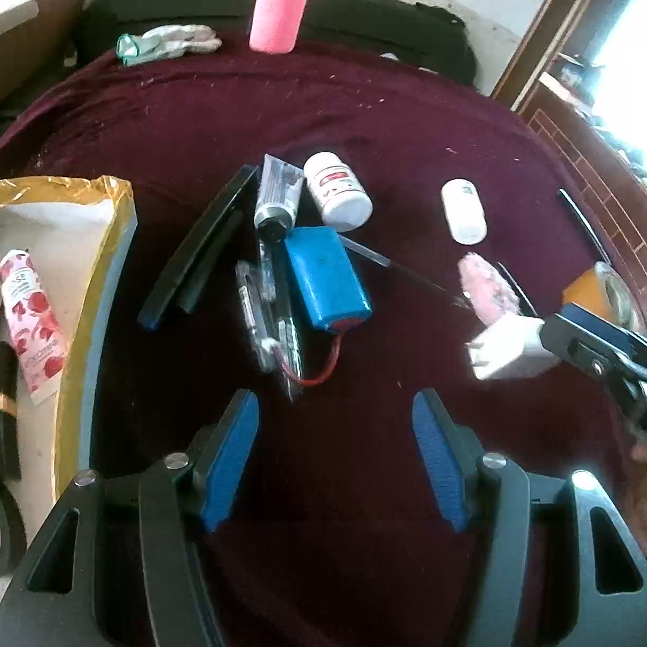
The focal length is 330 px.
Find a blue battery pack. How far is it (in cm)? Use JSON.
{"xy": [328, 282], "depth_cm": 18.3}
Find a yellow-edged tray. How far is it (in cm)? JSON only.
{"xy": [118, 251], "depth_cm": 15.4}
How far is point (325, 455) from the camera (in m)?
0.15
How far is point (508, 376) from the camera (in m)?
0.19
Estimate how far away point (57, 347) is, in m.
0.13
